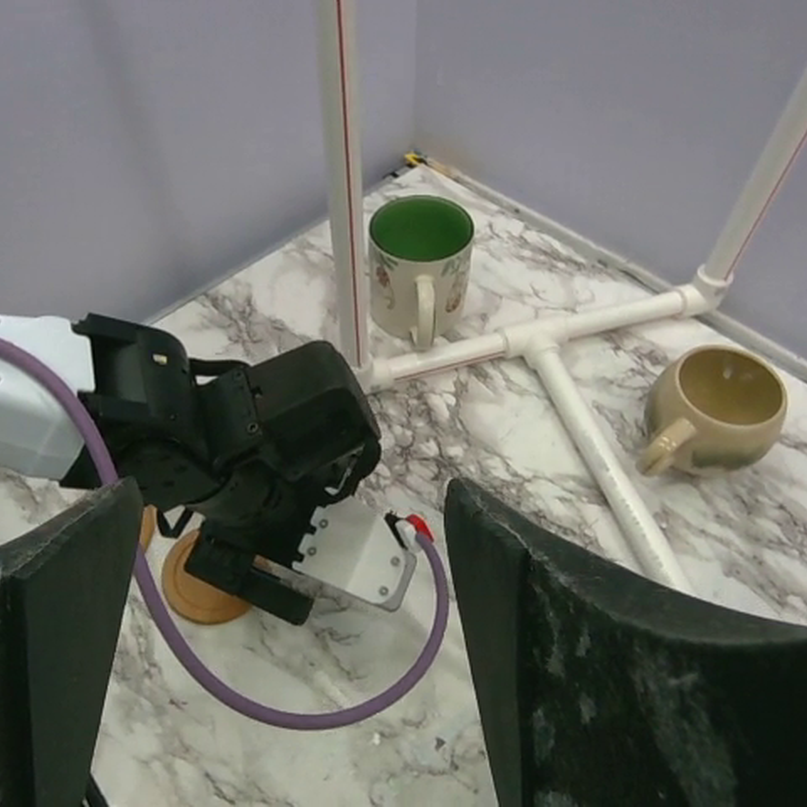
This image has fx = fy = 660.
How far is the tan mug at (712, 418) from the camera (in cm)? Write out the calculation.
Physical span ≈ 10.8 cm
Edge pixels: (712, 347), (712, 474)
Span in pixels = 474 − 347 = 127 px
Distance = focal length × physical span ÷ span in pixels = 660 × 10.8 ÷ 127 = 56.1 cm
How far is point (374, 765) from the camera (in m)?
0.469
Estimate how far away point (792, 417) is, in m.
0.610
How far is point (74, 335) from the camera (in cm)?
30.4
